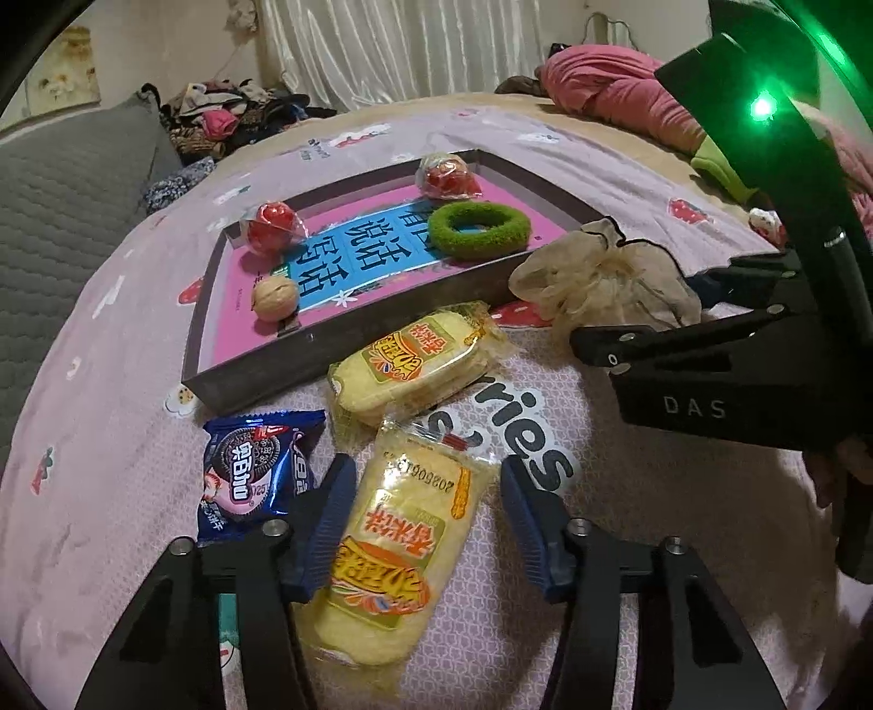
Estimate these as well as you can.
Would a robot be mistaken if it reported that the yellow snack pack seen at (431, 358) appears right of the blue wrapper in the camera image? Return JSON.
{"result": "no"}
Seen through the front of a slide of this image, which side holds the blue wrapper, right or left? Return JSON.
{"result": "left"}
